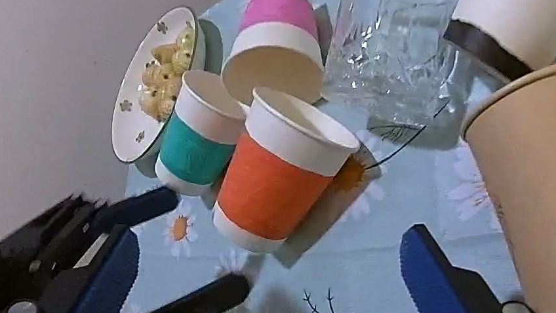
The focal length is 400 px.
Operator: Does the orange-sleeved cup seen at (290, 150) measure wider than 12 centimeters across?
Robot: no
Operator: how long is the thing, the orange-sleeved cup seen at (290, 150)
Answer in cm. Number only.
Robot: 10.6
Operator: From the camera's point of view, which is nearer: the teal-sleeved cup seen at (202, 132) or the beige paper cup seen at (541, 141)?
Robot: beige paper cup
Operator: Depth to the orange-sleeved cup seen at (290, 150), please. Answer in cm. Number only.
Robot: 22.6
